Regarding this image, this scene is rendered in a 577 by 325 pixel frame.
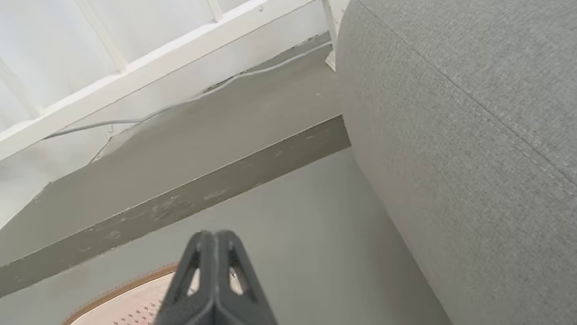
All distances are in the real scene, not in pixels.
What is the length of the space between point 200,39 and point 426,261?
0.535 meters

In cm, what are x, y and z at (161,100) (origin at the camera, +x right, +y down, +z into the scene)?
(-32.3, -16.2, 102.0)

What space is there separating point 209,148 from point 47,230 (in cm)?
38.5

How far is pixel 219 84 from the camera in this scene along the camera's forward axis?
0.978m

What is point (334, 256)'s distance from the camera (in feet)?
1.976

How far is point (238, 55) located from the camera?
101.7 centimetres

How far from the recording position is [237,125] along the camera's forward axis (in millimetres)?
820

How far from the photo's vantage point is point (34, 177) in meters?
0.882

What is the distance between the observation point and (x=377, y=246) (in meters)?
0.595

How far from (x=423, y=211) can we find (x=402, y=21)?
0.540ft

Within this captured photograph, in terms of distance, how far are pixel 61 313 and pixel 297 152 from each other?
1.768ft

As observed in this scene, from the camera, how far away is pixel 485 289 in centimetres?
28.0

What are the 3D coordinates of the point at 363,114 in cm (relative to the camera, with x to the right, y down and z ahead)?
(7.6, -4.8, 45.1)

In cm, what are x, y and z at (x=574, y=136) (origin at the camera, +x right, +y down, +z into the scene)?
(14.4, -1.2, 23.7)

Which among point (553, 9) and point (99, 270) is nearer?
point (553, 9)

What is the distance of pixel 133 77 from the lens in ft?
2.360

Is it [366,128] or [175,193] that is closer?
[366,128]

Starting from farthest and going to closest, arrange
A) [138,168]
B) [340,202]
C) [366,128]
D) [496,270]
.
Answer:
[138,168]
[340,202]
[366,128]
[496,270]

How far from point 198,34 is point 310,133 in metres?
0.266

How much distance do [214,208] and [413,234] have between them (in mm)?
436

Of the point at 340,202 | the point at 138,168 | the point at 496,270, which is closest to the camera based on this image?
the point at 496,270

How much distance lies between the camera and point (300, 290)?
0.575 meters
